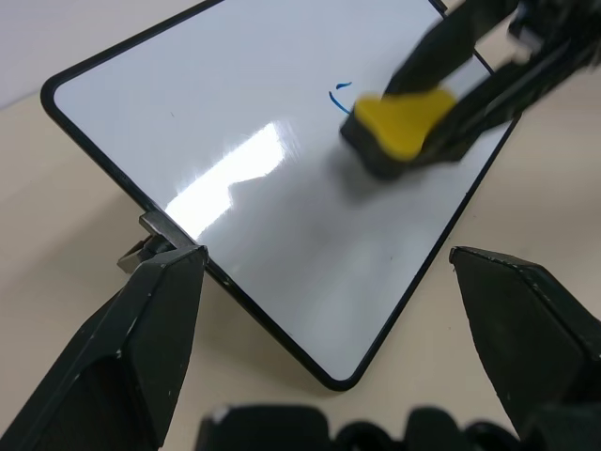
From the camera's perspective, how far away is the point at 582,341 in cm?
6.0

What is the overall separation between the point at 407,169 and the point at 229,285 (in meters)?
0.093

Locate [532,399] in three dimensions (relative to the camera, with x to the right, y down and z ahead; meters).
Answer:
(0.045, 0.033, 0.070)

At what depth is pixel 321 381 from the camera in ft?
0.568

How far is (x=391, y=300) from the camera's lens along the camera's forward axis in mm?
200

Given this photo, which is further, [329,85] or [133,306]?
[329,85]

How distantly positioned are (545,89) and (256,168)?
12.5 centimetres

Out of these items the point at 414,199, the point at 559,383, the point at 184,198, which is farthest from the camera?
the point at 414,199

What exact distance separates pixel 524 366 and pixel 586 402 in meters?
0.013

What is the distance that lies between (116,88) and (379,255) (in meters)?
0.151

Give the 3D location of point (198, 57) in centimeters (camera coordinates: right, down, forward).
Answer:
(-5.1, -8.5, 18.3)

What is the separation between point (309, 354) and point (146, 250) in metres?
0.086

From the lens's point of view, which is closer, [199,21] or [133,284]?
[133,284]

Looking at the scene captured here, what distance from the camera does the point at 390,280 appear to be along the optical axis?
203 millimetres

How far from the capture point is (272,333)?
0.167 metres

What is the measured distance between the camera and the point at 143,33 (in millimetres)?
173

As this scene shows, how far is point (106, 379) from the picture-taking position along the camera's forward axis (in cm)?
5.9

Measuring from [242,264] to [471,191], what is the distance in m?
0.172

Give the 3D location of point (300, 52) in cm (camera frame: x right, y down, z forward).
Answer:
(0.0, -10.3, 21.6)

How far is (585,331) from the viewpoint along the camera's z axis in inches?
2.45

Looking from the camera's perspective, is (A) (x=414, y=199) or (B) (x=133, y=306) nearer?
(B) (x=133, y=306)

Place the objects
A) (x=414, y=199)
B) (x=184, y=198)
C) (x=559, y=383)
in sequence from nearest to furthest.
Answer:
(x=559, y=383), (x=184, y=198), (x=414, y=199)

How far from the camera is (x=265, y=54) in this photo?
0.671 feet
